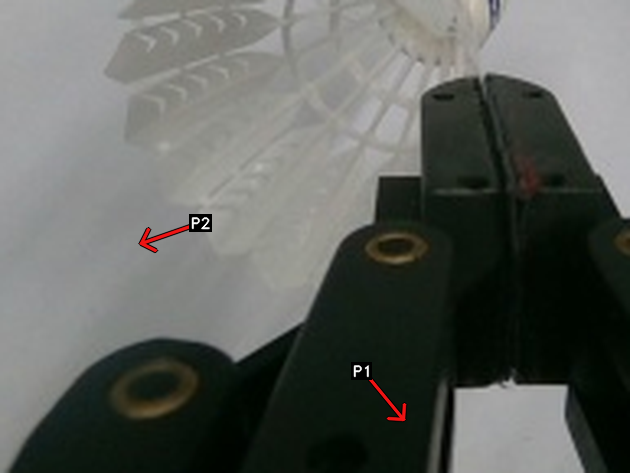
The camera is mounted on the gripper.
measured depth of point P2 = 18.2 cm
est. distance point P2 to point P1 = 13.5 cm
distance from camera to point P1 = 5.6 cm
